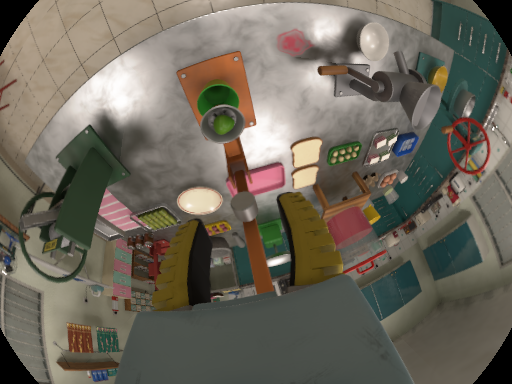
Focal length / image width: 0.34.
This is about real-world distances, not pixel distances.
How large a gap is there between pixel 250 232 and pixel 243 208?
0.103ft

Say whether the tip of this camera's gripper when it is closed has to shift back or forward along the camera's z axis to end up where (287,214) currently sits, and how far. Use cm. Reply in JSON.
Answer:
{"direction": "back", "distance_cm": 3.0}

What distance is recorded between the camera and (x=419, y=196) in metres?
1.631

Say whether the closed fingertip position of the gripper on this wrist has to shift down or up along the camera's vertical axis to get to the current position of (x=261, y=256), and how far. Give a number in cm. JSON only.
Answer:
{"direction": "down", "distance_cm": 4.6}

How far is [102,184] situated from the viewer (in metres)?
0.340

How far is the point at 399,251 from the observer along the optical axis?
7.372 ft

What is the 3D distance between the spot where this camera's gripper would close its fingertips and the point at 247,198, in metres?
0.081

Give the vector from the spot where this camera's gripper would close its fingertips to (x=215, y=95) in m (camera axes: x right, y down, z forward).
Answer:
(-0.078, -0.238, 0.199)

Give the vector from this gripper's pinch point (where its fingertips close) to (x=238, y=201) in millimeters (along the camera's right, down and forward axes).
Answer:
(-11, -14, 79)

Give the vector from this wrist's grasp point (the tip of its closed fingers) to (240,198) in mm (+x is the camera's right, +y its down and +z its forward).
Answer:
(-9, -18, 81)

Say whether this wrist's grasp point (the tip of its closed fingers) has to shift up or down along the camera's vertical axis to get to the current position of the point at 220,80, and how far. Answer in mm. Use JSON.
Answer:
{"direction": "up", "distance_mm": 251}

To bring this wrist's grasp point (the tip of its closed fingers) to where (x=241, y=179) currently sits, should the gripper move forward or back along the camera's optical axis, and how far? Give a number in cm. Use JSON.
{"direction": "forward", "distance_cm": 14.7}

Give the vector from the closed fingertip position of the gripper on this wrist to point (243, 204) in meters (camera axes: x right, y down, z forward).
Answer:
(-0.004, -0.011, 0.073)

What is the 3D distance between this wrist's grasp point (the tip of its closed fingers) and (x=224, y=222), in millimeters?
661

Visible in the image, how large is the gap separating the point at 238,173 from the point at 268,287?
194mm

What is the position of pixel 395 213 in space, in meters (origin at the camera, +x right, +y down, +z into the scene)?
(2.184, 0.337, 2.112)

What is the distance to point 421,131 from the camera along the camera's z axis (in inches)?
23.11

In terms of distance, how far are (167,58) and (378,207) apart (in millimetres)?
2922

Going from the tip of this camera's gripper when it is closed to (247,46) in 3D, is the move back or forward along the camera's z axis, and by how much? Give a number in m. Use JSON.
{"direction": "forward", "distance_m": 0.135}

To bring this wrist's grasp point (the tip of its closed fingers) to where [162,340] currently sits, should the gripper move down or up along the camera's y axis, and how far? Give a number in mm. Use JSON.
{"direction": "down", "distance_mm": 19}
